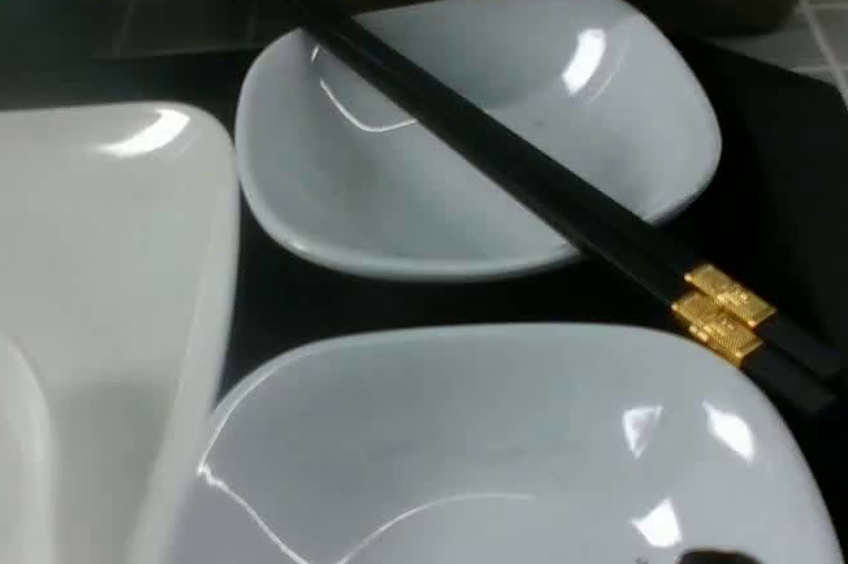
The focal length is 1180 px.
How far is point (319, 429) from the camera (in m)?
0.258
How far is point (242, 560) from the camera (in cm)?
24.3
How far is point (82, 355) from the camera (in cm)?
30.6
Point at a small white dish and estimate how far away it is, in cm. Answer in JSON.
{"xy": [461, 489], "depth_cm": 26.2}
